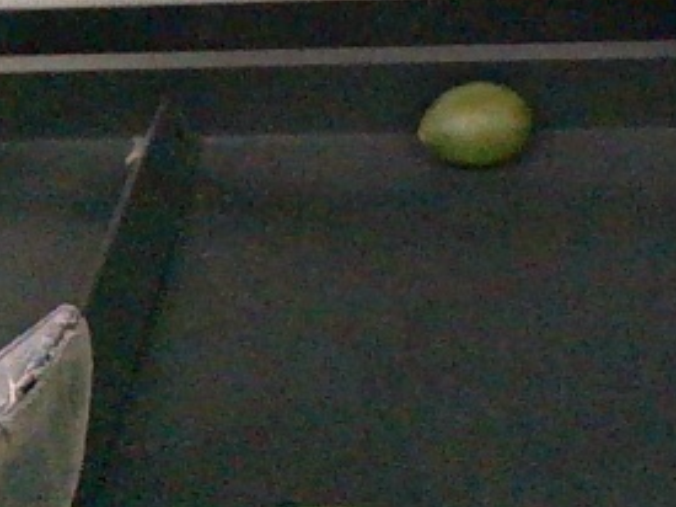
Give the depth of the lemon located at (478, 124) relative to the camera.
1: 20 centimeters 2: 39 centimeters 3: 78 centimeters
3
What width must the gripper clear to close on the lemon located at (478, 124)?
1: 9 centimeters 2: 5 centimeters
1
